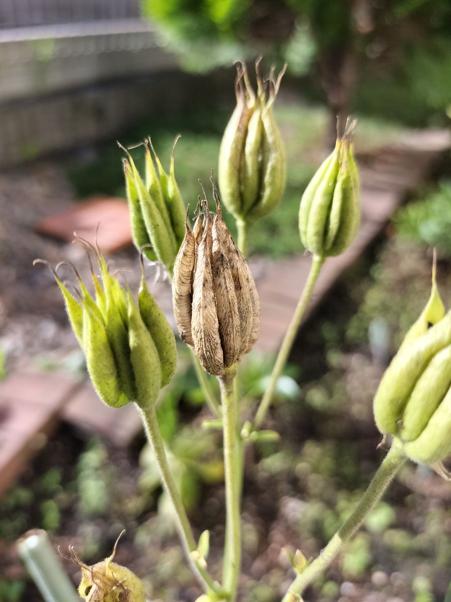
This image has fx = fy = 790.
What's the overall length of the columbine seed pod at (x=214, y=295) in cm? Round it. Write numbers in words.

three centimetres

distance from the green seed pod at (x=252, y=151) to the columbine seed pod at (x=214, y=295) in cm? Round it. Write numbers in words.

four centimetres

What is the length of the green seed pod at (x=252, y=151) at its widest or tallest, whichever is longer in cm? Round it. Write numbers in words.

three centimetres

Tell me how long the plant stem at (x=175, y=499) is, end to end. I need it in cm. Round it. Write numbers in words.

three centimetres

